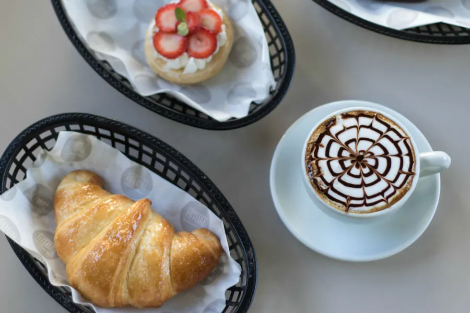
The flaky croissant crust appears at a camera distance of 563mm.
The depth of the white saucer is 588mm.
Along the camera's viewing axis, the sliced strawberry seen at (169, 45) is 642mm out.
